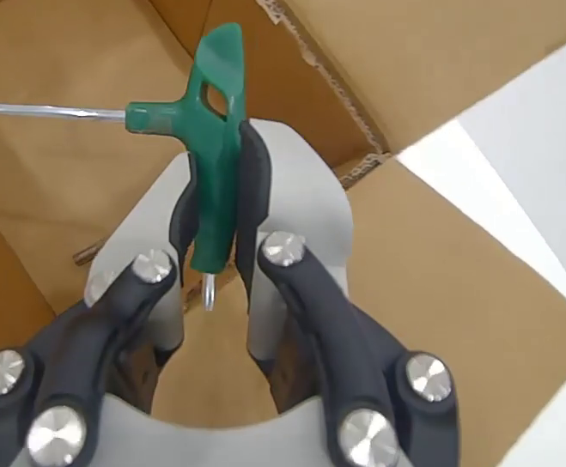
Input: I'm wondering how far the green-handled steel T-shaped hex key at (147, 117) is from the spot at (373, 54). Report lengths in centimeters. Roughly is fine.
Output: approx. 15 cm
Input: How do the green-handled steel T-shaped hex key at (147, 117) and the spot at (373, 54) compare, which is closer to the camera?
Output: the green-handled steel T-shaped hex key at (147, 117)
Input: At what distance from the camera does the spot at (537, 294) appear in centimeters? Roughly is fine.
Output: approx. 20 cm
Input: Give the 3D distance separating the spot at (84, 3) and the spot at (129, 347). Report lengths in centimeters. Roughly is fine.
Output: approx. 37 cm
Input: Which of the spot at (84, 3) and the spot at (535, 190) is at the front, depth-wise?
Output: the spot at (84, 3)
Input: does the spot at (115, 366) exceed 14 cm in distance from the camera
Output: no
